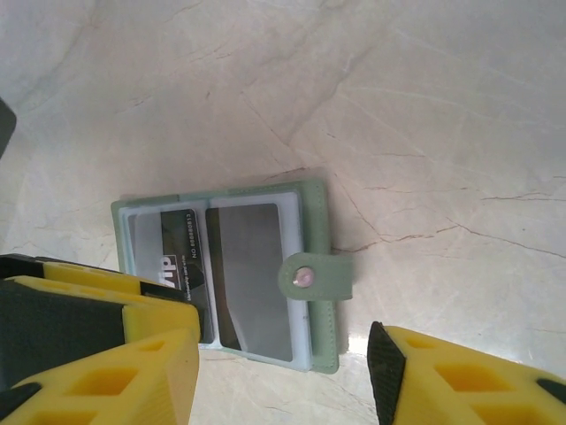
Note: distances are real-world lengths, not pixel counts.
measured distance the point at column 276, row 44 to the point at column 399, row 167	94 mm
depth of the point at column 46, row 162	281 mm
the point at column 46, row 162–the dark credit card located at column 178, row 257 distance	158 mm
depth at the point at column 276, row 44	189 mm
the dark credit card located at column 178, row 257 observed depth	217 mm
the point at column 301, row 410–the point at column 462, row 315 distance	110 mm
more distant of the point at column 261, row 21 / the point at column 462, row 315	the point at column 261, row 21
